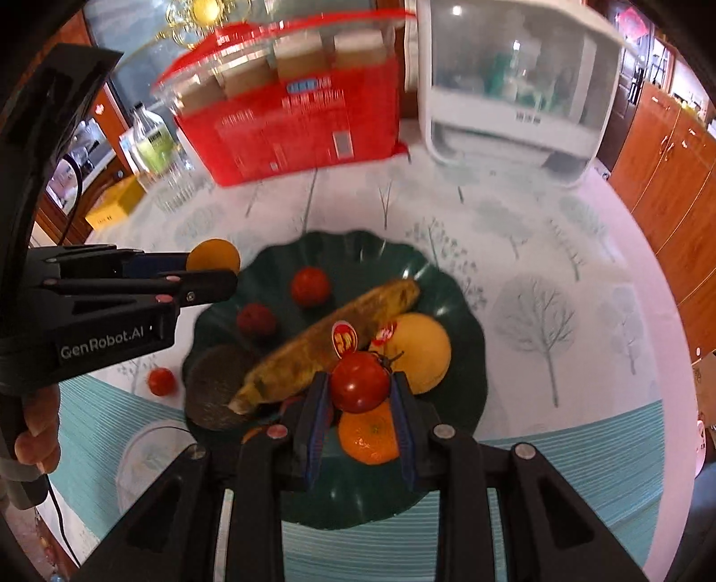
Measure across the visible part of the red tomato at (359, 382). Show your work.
Actual size ≈ 2.7 cm
Endpoints: (359, 351), (359, 412)
Size in pixels = 412 − 351 = 61 px
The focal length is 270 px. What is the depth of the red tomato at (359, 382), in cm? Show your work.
Depth = focal length × actual size / size in pixels = 270 × 2.7 / 61 = 12.0 cm
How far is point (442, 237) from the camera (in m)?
0.262
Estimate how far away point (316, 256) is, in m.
0.244
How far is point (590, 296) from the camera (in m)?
0.210
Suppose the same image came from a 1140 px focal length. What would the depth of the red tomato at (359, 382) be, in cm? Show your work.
Depth = focal length × actual size / size in pixels = 1140 × 2.7 / 61 = 50.5 cm
